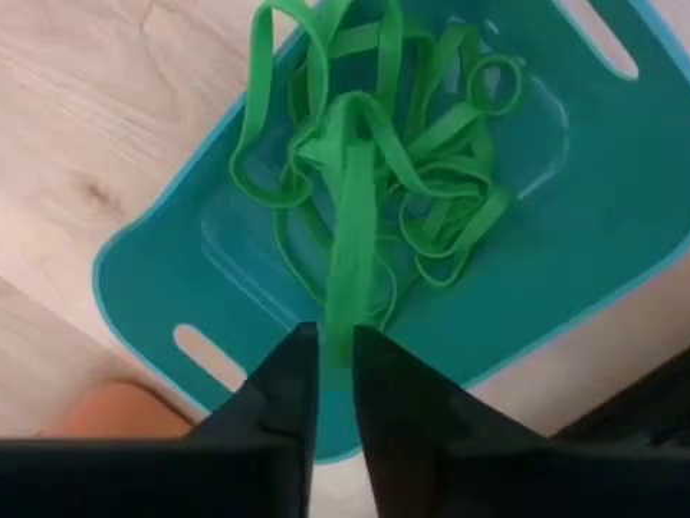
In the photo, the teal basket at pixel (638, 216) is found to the right of the gripper.
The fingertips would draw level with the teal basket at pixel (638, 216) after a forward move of 2 cm.
